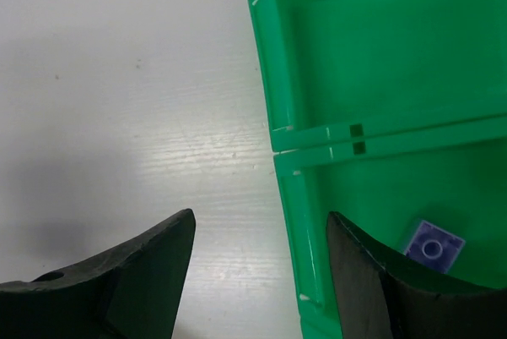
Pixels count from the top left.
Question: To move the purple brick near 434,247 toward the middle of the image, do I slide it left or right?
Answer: left

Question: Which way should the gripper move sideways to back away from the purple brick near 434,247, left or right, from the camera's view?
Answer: left

